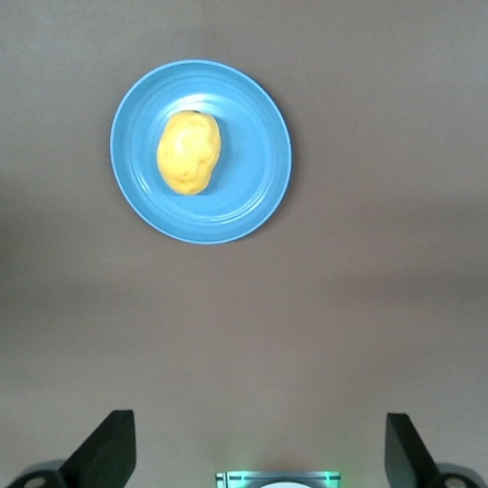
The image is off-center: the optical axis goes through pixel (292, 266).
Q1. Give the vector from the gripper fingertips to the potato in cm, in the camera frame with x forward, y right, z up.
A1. (27.8, -9.6, 17.7)

